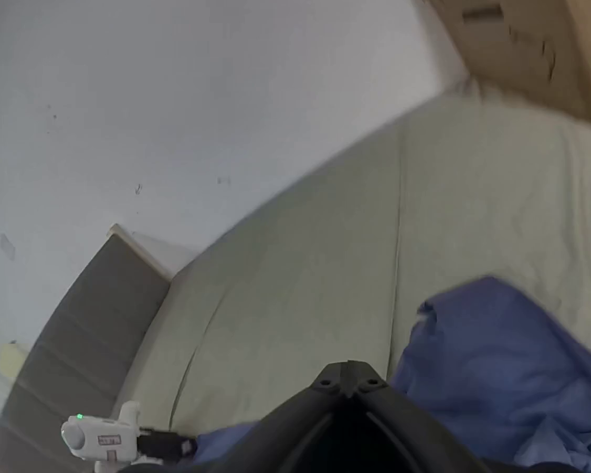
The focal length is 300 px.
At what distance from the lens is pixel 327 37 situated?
2.541 feet

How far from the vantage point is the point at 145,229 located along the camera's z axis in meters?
1.27

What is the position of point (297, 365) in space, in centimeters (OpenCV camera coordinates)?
(-0.1, 17.7, 38.6)

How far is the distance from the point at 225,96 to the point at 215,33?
0.22 metres

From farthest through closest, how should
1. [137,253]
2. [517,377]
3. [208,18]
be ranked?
[137,253] > [208,18] > [517,377]

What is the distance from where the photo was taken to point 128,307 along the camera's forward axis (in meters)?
1.11

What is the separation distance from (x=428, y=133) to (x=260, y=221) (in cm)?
57.9

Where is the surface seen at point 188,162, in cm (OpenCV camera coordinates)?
(-40.6, -27.4, 106.4)

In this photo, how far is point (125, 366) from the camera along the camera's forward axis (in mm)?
961

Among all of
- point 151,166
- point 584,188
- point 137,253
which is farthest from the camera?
point 137,253

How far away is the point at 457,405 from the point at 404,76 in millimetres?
916

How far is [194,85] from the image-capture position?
898 mm

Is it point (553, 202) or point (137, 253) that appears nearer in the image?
point (553, 202)

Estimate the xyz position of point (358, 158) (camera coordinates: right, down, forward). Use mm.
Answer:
(168, -212, 778)

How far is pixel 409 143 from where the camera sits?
0.64 metres

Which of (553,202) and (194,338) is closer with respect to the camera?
(553,202)

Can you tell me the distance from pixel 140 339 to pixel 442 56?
58.99 inches

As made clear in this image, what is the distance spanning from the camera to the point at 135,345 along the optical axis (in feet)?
3.43

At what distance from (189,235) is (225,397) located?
3.046ft

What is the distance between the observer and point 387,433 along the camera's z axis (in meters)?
0.06

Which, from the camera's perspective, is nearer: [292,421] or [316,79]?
[292,421]

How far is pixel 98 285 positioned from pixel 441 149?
127.1cm

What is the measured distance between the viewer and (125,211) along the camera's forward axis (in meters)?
1.22
